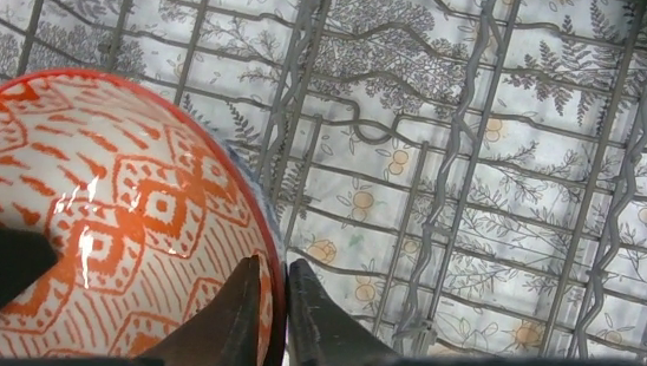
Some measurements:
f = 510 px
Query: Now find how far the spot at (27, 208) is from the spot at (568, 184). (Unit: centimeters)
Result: 29.7
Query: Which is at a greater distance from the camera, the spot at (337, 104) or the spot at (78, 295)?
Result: spot at (337, 104)
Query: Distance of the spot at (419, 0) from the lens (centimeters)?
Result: 34.4
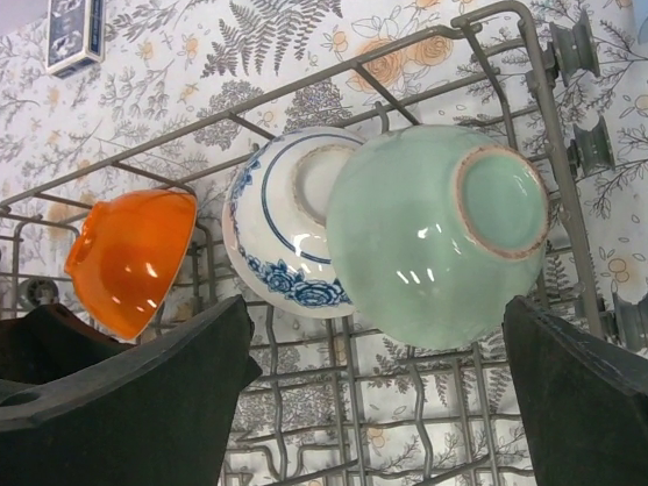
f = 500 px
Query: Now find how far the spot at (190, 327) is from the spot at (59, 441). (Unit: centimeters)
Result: 5.3
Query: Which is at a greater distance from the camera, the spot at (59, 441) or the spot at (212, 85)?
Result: spot at (212, 85)
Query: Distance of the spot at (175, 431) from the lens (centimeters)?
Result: 9.9
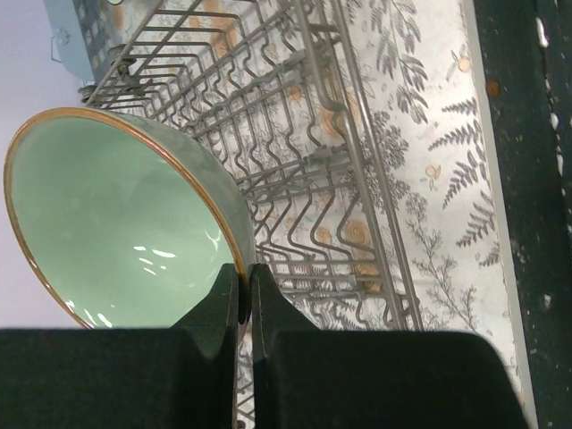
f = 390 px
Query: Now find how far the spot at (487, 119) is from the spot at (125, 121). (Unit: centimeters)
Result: 22.5
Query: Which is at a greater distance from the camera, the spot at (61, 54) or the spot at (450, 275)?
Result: spot at (61, 54)
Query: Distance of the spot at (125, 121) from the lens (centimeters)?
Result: 12.1
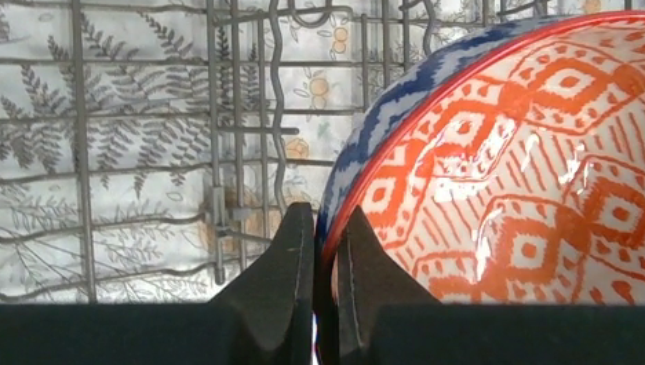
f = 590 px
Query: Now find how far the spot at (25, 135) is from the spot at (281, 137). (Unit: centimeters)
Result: 14.0
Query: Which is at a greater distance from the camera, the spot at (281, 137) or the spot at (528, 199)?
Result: spot at (281, 137)
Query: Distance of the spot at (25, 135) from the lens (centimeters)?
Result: 30.3
